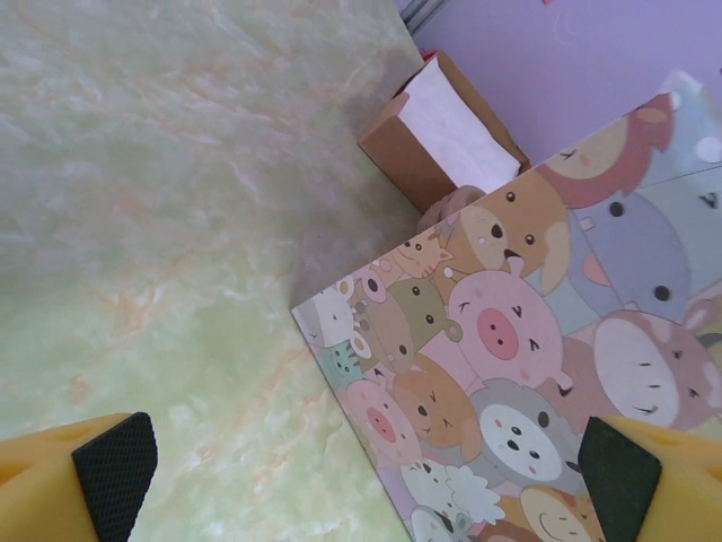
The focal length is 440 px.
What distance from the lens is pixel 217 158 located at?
0.352m

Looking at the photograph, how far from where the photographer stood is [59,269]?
0.822 feet

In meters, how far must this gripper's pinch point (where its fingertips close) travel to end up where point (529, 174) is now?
0.144

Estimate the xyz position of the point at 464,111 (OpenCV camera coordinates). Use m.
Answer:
(0.139, -0.215, 0.597)

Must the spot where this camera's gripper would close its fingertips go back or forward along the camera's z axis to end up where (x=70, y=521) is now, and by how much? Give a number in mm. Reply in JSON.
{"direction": "back", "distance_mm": 26}

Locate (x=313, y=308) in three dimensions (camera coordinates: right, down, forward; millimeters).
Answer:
(-35, 27, 320)

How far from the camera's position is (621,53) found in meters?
0.564

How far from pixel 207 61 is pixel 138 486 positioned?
0.382 meters

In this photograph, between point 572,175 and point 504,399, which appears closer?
point 572,175

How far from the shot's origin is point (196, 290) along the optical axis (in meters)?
0.299

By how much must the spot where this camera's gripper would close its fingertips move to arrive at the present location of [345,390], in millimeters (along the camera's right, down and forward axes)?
(-12, 57, 228)

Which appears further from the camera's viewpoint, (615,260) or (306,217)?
(306,217)

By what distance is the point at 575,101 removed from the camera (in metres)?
0.609

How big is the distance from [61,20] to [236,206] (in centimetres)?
17.3

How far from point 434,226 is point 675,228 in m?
0.105

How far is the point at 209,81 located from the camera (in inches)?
14.81

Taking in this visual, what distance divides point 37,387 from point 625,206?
0.946ft

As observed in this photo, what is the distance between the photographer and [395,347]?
0.279m

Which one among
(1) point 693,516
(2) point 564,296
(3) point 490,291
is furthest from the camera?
(3) point 490,291

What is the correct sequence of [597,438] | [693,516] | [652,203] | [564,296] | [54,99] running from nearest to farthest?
[693,516] → [597,438] → [652,203] → [564,296] → [54,99]

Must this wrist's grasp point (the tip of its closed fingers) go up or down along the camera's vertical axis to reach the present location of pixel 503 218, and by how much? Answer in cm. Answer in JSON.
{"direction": "up", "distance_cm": 5.4}

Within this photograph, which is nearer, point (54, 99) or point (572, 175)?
point (572, 175)

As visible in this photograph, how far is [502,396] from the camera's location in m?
0.239

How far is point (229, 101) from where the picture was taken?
38.3 cm

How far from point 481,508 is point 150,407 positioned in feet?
0.693

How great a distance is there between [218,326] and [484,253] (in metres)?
0.182

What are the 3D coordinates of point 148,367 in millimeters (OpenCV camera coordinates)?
(-126, 57, 261)
